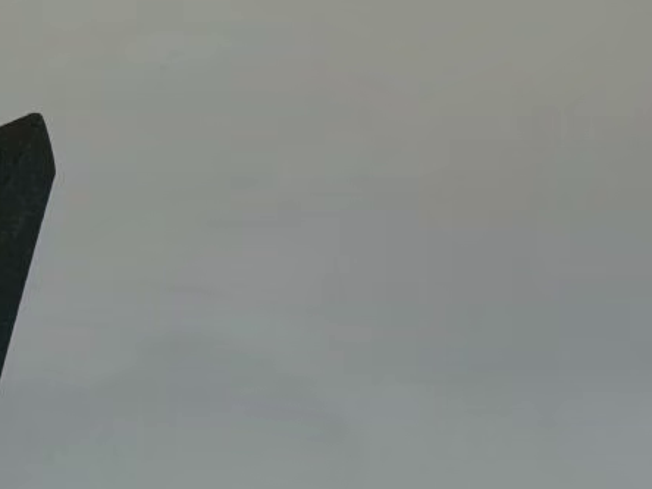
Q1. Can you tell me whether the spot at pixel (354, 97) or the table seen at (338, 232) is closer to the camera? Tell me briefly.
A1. The table seen at (338, 232) is closer.

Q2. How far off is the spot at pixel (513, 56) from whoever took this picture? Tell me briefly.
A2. 0.542m, roughly.

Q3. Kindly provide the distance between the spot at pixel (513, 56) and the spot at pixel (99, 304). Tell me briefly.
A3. Approximately 0.279m.

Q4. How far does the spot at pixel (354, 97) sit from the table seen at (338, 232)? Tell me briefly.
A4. Roughly 0.107m in a straight line.

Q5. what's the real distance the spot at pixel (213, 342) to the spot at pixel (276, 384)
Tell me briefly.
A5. 0.034m or so.

